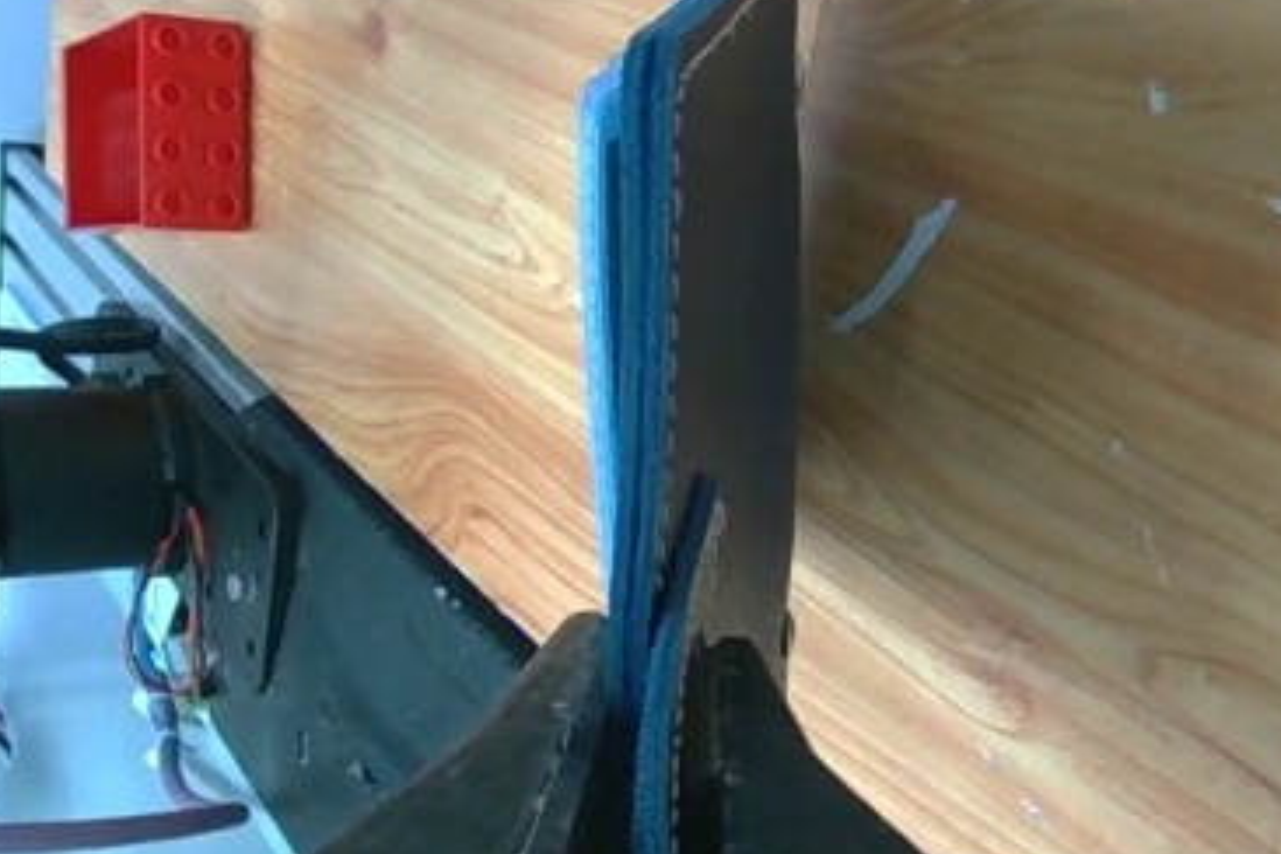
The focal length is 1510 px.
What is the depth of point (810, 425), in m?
0.258
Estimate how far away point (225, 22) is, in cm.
45.9
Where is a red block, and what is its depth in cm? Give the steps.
Location: (162, 68)
Edges: (157, 15), (157, 225)
Apparent size = 225 - 15 = 210 px
Real size ≈ 6.2 cm
Depth = focal length × real size / apparent size = 1510 × 6.2 / 210 = 44.6 cm
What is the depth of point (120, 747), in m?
0.623
